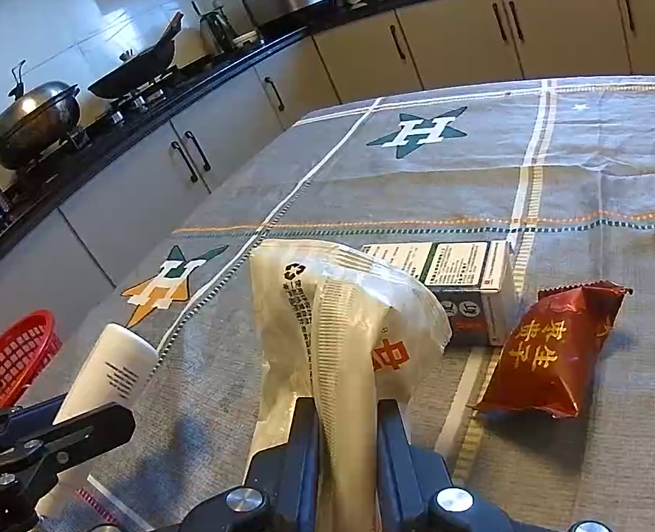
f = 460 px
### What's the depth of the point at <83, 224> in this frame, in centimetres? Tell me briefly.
Roughly 92.9 cm.

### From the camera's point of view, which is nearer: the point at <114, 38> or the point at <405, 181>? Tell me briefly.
the point at <405, 181>

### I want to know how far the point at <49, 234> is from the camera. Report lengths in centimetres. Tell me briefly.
Maybe 86.1 cm.

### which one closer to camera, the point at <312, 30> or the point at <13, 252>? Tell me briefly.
The point at <13, 252>, by the look of it.

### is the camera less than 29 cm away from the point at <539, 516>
yes

